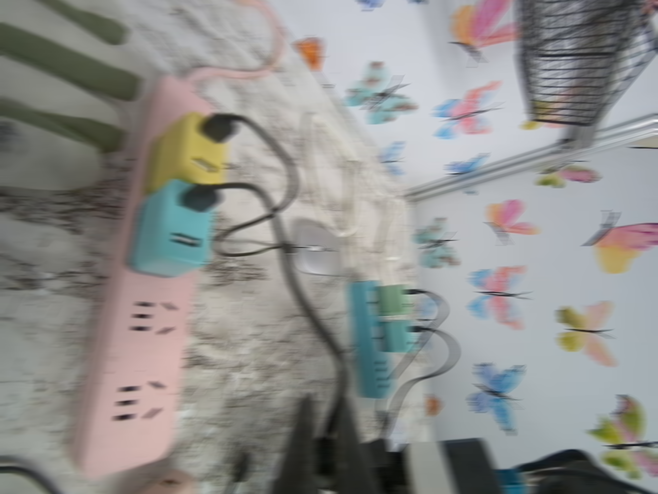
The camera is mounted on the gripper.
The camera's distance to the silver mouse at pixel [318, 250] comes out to 13.0 inches.
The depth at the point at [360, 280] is 17.2 inches.
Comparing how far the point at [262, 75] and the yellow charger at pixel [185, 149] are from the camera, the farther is the point at [262, 75].
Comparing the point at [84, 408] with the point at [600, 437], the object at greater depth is the point at [600, 437].
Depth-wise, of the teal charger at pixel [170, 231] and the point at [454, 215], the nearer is the teal charger at pixel [170, 231].
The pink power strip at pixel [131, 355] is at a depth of 5.7 inches.
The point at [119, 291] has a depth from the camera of 5.6 inches.
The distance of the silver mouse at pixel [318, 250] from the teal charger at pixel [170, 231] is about 8.3 inches.
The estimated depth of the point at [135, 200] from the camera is 6.4 inches.
